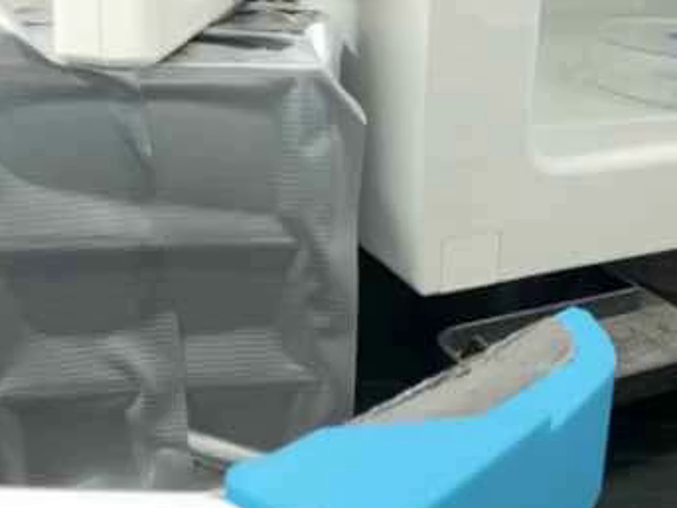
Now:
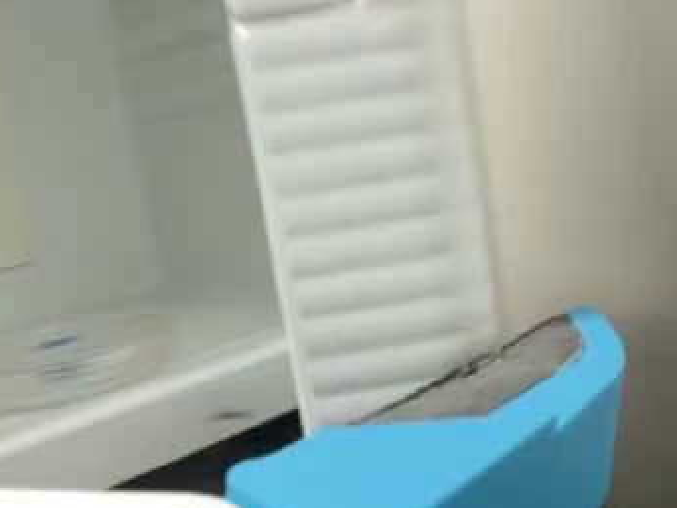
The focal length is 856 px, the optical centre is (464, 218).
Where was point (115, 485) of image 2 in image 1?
out of view
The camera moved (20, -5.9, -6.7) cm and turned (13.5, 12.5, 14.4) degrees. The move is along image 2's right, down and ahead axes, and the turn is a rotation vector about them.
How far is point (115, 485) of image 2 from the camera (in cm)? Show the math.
Same point in image 1: out of view, so can't triangulate
Depth by eye ≈ 37.2 cm
